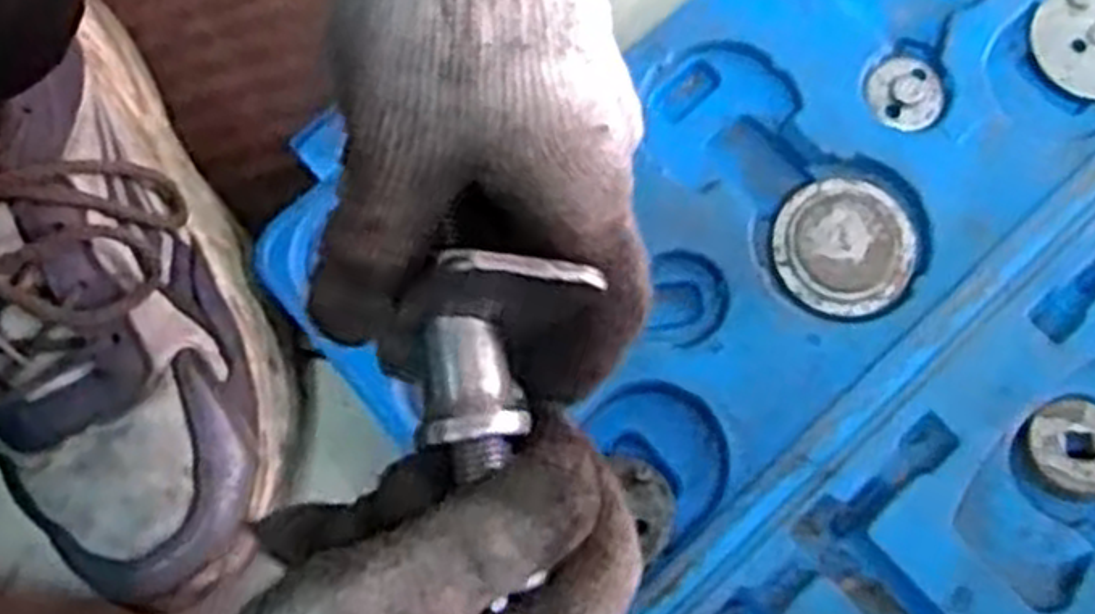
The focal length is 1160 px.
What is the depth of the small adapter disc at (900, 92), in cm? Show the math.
Edge pixels: (863, 94), (947, 94)
True size ≈ 3.3 cm
Apparent size = 947 − 863 = 84 px
Distance = focal length × true size ÷ apparent size = 1160 × 3.3 ÷ 84 = 45.6 cm
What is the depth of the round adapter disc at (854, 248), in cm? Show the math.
Edge pixels: (769, 248), (920, 248)
True size ≈ 5.6 cm
Apparent size = 920 − 769 = 151 px
Distance = focal length × true size ÷ apparent size = 1160 × 5.6 ÷ 151 = 43.0 cm
